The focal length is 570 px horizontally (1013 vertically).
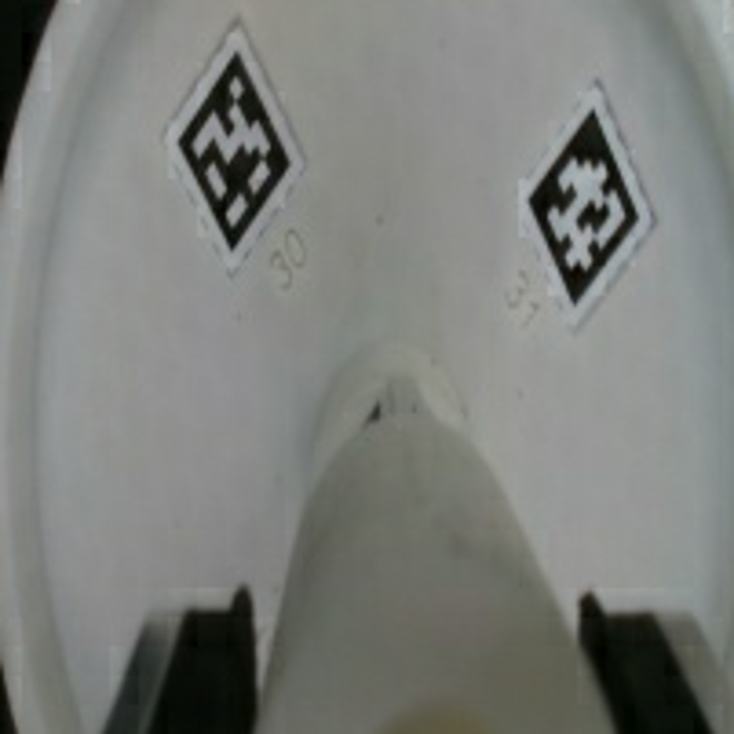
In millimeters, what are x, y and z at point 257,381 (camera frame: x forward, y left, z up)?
(150, 28, -2)

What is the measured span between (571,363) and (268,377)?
7.9cm

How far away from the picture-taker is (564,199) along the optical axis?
144 millimetres

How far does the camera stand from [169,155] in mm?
144

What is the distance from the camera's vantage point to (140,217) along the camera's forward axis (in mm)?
146

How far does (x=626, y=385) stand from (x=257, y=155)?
0.328 ft

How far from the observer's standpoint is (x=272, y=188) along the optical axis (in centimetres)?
14.5

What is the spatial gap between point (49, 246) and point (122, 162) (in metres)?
0.021

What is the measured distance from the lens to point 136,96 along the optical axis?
0.142 m

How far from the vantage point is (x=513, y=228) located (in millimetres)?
145

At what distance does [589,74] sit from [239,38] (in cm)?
8.6

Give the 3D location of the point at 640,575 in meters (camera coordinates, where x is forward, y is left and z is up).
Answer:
(0.154, -0.073, -0.031)

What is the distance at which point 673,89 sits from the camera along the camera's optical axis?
0.456 feet

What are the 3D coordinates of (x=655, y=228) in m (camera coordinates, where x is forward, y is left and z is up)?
(0.144, -0.073, 0.020)

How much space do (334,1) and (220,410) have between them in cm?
6.5

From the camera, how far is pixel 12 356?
138mm

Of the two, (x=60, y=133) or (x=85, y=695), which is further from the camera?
(x=85, y=695)

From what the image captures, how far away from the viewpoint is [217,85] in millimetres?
142

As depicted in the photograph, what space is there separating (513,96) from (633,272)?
4.0cm
